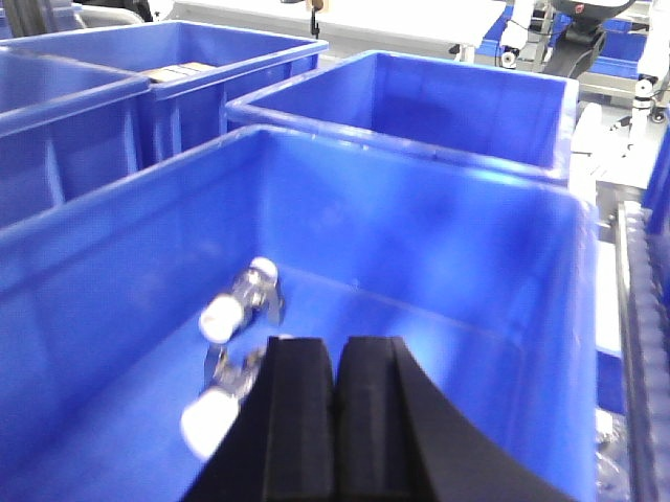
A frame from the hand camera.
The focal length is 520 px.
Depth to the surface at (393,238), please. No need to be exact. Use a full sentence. The surface at (393,238) lies at roughly 52 cm from the camera.
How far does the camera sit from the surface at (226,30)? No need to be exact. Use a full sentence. The picture puts the surface at (226,30) at a depth of 99 cm.
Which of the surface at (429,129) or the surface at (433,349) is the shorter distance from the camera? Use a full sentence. The nearer to the camera, of the surface at (429,129) and the surface at (433,349), is the surface at (433,349).
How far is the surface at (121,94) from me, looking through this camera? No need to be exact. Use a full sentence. The estimated depth of the surface at (121,94) from the camera is 55 cm.
